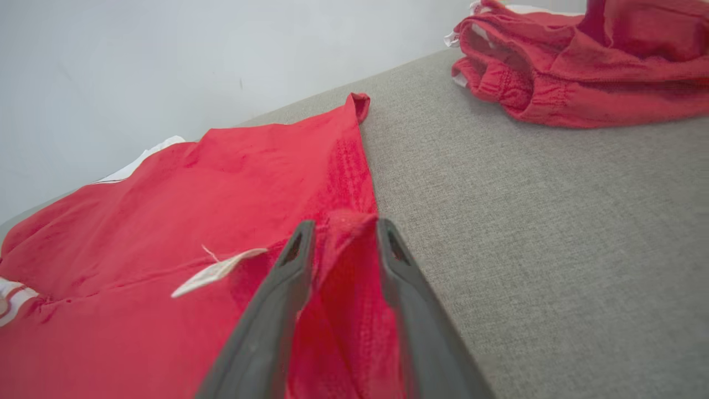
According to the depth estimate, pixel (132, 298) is 17.8 cm from the camera.
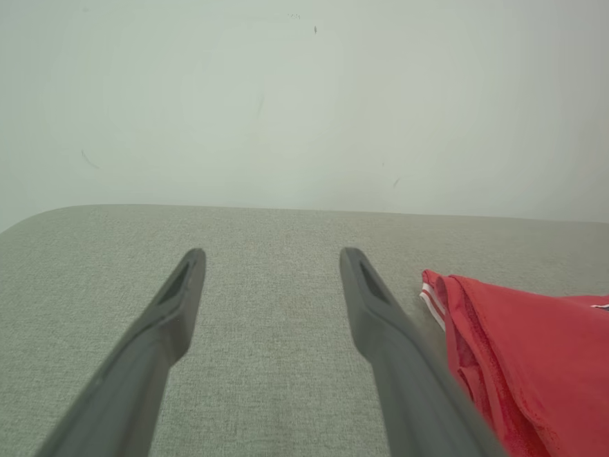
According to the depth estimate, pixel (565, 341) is 23.3 cm from the camera.
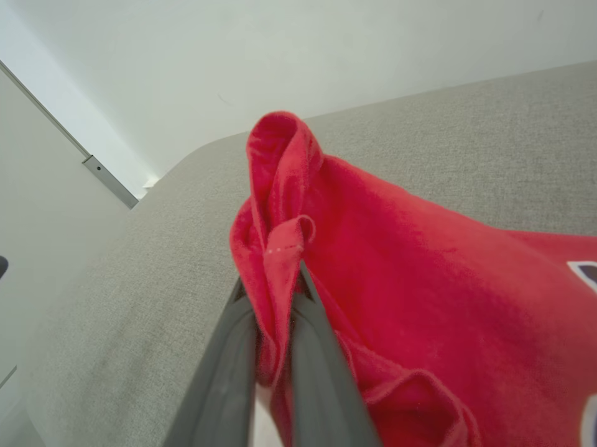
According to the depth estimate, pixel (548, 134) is 23.5 cm from the camera.
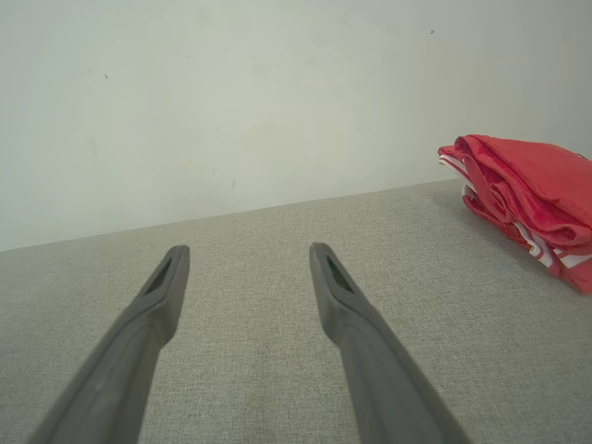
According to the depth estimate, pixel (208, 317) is 25.8 cm from the camera.
